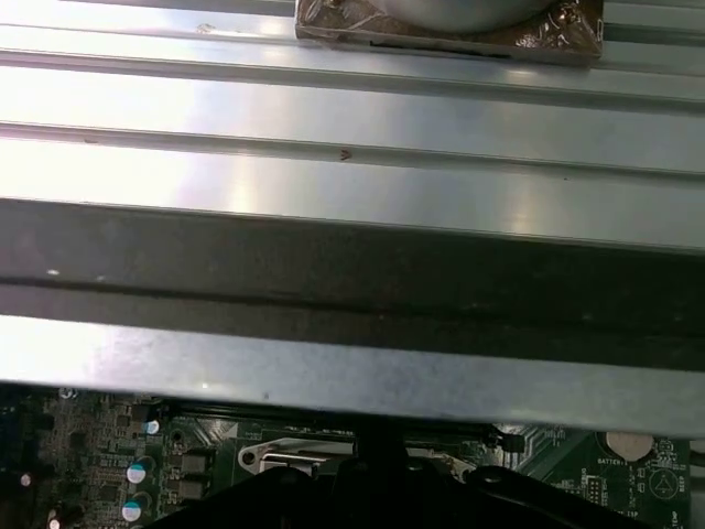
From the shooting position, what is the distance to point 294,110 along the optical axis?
8.94 inches

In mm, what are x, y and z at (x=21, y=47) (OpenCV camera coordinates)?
(-172, -116, 227)

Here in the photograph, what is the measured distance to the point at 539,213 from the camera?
0.740ft

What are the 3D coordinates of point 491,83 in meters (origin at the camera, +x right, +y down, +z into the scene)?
(0.074, -0.098, 0.228)

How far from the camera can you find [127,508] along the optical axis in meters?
0.175

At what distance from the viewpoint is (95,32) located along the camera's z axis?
0.753 ft

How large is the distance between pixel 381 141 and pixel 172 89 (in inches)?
4.44

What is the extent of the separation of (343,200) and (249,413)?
0.368 feet

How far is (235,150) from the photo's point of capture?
0.227 metres

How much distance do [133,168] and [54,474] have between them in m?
0.146

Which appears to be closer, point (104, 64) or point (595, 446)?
point (595, 446)

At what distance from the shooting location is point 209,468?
0.606 feet

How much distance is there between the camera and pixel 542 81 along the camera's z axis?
0.229 m

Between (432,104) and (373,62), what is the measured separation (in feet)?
0.124

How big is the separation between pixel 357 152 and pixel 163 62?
11.3 centimetres

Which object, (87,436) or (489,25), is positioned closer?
(87,436)

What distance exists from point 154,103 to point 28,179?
0.244 ft

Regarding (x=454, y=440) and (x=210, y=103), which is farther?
(x=210, y=103)

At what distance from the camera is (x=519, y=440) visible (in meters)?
0.181

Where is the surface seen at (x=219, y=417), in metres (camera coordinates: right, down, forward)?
(-0.056, 0.064, 0.188)

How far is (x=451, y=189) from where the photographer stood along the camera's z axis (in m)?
0.227
